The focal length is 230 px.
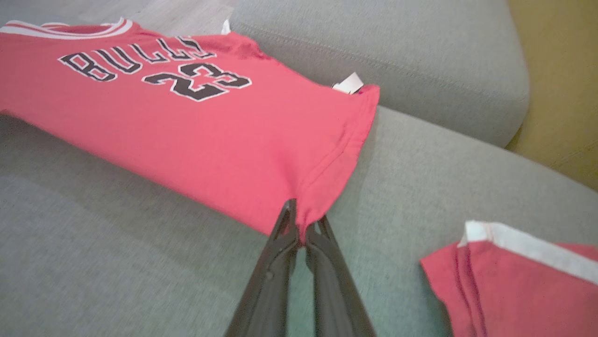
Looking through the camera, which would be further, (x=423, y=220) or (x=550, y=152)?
(x=550, y=152)

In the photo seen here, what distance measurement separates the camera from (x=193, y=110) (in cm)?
18.9

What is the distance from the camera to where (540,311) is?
13.4 cm

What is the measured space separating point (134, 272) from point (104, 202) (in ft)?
0.198

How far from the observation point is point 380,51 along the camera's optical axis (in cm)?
35.5

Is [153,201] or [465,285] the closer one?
[465,285]

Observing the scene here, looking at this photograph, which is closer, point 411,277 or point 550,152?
point 411,277

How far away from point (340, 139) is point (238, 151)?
3.00 inches

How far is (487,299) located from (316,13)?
0.429 m

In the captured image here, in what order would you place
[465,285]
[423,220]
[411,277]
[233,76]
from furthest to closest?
[233,76] > [423,220] > [411,277] > [465,285]

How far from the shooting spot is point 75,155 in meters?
0.183

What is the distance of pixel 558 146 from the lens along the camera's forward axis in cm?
33.4

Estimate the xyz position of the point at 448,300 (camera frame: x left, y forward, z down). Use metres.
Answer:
(-0.090, 0.137, 0.069)

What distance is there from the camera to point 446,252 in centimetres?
16.2

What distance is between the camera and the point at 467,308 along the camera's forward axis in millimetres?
132

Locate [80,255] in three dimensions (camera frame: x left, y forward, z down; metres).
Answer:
(0.148, 0.149, 0.046)

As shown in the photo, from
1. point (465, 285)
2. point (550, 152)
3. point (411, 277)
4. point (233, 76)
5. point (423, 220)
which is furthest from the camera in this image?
point (550, 152)

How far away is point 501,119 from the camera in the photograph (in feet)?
1.208

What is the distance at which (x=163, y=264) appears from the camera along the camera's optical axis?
15.1 centimetres

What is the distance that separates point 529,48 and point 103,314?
77.0 cm

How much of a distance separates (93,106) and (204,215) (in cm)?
12.3

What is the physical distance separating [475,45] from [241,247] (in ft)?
1.574

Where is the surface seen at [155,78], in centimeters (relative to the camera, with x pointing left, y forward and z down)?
(13.5, 21.1, -10.1)
